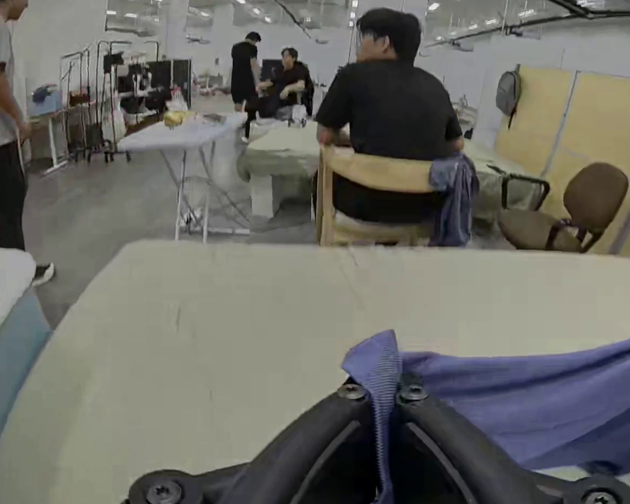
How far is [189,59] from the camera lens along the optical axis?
538.6 centimetres

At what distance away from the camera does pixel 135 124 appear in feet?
13.717

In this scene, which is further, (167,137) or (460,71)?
(460,71)

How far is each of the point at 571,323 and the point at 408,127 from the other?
2.557 ft

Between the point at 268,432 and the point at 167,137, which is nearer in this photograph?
the point at 268,432

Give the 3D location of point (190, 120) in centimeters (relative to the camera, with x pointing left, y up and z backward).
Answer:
(58.6, 56.6, -125.4)

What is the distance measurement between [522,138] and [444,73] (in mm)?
4739

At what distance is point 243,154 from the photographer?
1829 mm

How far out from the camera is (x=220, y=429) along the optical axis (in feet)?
1.397

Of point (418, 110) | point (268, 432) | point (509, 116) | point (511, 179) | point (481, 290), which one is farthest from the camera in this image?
point (509, 116)

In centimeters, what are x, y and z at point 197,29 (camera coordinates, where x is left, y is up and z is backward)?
(303.4, 493.0, -566.6)

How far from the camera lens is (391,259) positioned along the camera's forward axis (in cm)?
82.1

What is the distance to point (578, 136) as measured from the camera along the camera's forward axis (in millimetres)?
1530

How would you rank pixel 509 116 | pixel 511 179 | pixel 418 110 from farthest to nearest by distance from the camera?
pixel 509 116
pixel 511 179
pixel 418 110

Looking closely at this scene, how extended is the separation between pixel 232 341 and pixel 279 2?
7.743 metres

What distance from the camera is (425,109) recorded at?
0.921m

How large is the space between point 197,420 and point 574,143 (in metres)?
2.563

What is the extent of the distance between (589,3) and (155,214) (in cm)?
901.1

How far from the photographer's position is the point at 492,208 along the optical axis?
68.77 inches

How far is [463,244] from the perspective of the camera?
101.2cm

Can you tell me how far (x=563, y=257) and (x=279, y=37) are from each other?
24.326ft

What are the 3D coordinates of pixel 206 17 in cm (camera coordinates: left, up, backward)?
(283.8, 521.8, -556.9)

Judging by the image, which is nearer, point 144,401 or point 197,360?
point 144,401
